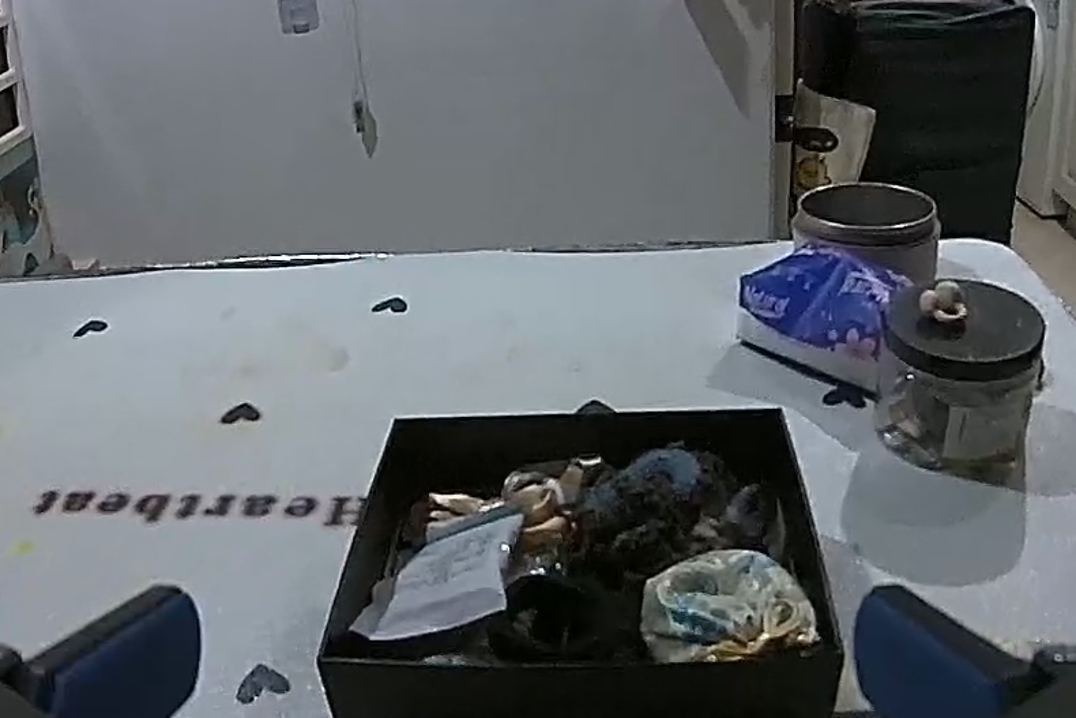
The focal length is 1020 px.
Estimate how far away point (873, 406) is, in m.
0.617
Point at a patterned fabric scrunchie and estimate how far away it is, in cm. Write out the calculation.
Position in the image: (723, 598)
Endpoints: (640, 618), (805, 593)
Size in the image = √((805 − 640)² + (618 − 593)²) = 167 px
Real size ≈ 6.6 cm
Distance from the camera = focal length × real size ÷ size in the image = 1020 × 6.6 ÷ 167 = 40.3 cm
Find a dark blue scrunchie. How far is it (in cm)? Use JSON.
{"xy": [657, 480], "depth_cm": 46.5}
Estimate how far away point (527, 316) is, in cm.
76.1
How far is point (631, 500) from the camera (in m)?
0.444
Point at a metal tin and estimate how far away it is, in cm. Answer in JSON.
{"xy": [864, 222], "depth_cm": 75.6}
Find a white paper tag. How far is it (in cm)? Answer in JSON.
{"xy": [447, 576], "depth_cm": 42.7}
